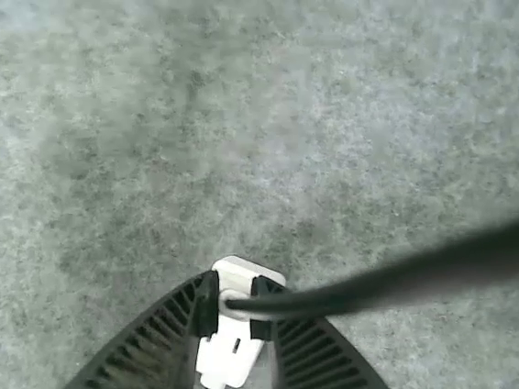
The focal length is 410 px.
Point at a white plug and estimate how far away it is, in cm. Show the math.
Position in the image: (228, 355)
Edge pixels: (207, 387), (253, 263)
Apparent span = sqrt((253 - 207)^2 + (387 - 263)^2) = 132 px
True span ≈ 5.8 cm
Distance from the camera = focal length * true span / apparent span = 410 * 5.8 / 132 = 18.0 cm
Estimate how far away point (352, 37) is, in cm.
18.2
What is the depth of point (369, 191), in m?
0.180
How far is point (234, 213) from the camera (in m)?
0.190
